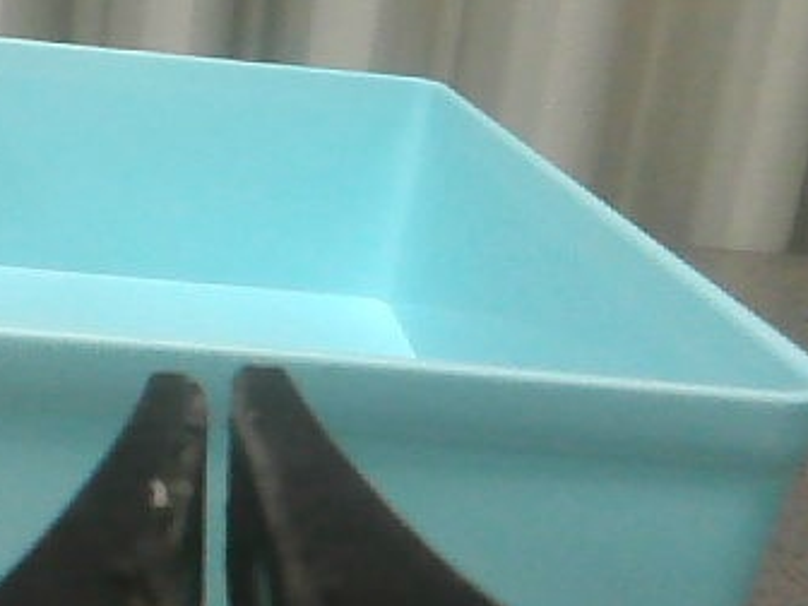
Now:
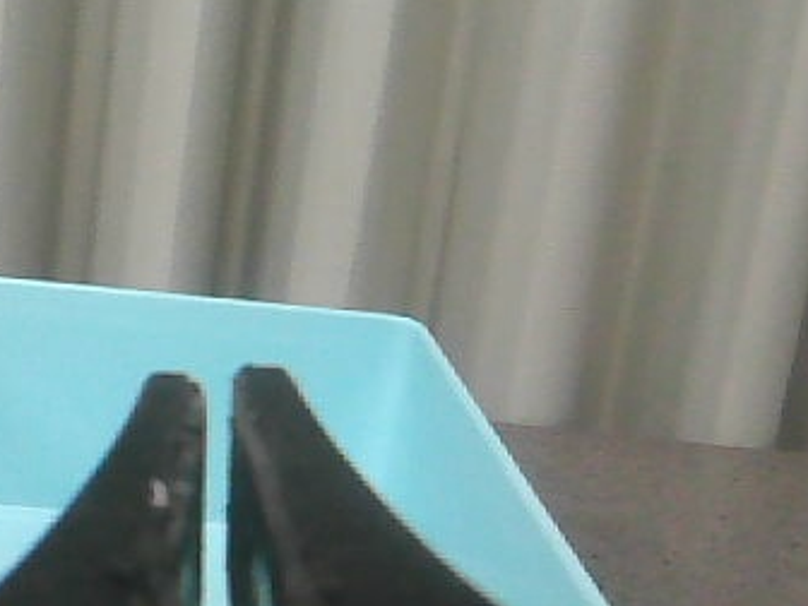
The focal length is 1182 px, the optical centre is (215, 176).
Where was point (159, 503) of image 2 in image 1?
on the gripper
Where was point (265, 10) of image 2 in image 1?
out of view
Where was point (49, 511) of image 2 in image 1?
[70, 274]
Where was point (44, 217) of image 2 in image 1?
[56, 28]
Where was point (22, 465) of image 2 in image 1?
[43, 227]
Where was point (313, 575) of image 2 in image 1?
on the gripper
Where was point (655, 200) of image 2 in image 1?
[672, 6]
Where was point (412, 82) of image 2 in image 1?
out of view
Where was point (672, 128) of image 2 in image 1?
out of view
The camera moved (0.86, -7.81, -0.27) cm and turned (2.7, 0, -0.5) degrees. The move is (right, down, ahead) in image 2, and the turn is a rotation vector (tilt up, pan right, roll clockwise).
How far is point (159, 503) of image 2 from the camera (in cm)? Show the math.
Match in image 1: it moves with the camera, so can't triangulate
Estimated depth ≈ 8.4 cm
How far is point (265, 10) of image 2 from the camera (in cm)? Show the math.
Match in image 1: out of view, so can't triangulate
Estimated depth ≈ 67.9 cm
